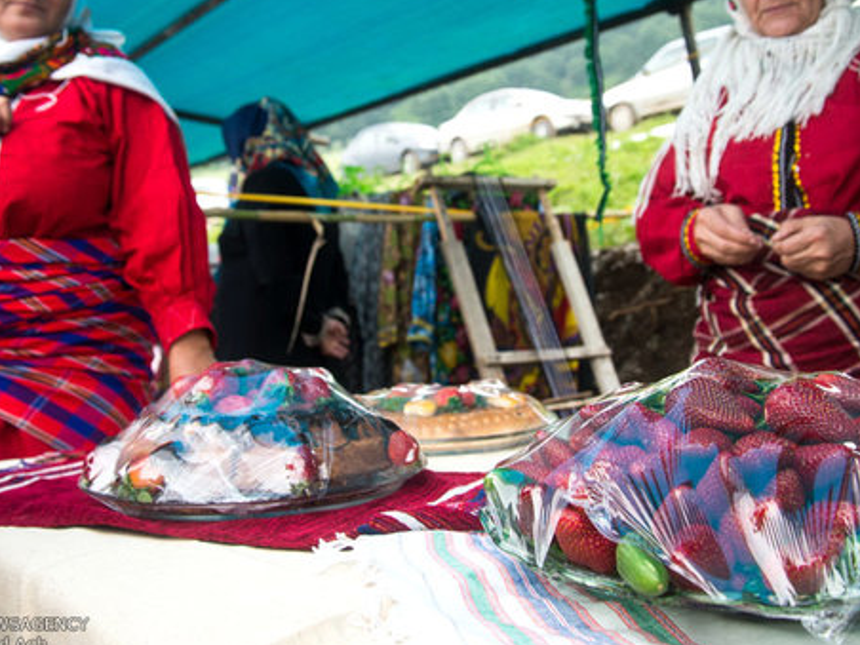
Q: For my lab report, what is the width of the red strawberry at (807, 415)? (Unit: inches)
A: The width of the red strawberry at (807, 415) is 1.5 inches.
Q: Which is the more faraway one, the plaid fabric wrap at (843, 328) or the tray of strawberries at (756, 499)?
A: Out of the plaid fabric wrap at (843, 328) and the tray of strawberries at (756, 499), the one further from the camera is the plaid fabric wrap.
